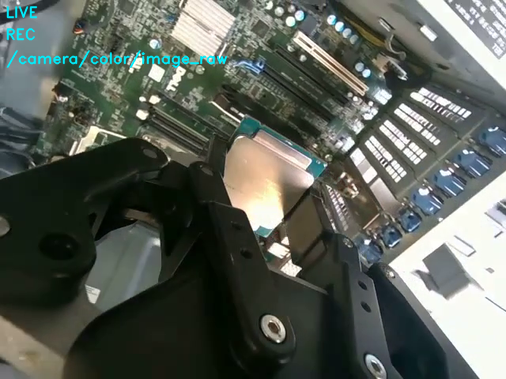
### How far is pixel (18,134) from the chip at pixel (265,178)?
It's about 33.9 cm.

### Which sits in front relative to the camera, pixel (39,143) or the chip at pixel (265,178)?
The chip at pixel (265,178) is closer to the camera.

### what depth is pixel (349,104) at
Close to 31.5 cm.

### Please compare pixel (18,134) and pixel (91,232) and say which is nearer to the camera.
Pixel (91,232), it seems.

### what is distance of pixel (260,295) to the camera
Pixel (260,295) sits about 6.8 cm away.

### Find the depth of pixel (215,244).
About 8.0 cm.

